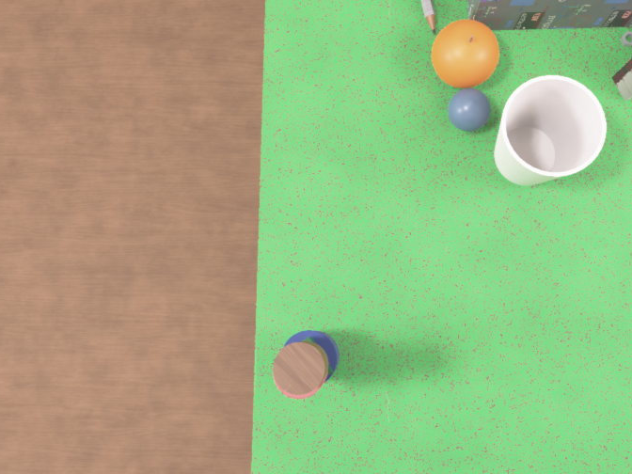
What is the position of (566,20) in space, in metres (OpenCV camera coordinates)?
(0.238, -0.206, 0.646)

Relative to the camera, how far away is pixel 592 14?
635 mm

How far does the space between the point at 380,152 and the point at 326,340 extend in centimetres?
20.2

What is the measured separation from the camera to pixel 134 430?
4.513ft

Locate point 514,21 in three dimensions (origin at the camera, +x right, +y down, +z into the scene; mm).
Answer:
(189, -205, 648)

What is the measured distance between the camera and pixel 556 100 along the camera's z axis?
59.2 cm

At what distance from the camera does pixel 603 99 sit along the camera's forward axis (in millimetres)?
653

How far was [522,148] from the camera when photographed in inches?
25.47

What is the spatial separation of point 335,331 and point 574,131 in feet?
0.916

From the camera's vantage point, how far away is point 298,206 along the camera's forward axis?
0.655 meters

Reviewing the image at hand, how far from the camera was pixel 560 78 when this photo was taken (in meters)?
0.562

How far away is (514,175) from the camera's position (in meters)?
0.609

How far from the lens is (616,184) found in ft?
2.103

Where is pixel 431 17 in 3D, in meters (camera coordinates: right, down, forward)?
(0.111, -0.212, 0.664)

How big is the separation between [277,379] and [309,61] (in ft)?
1.198

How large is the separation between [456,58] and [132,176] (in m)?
0.976
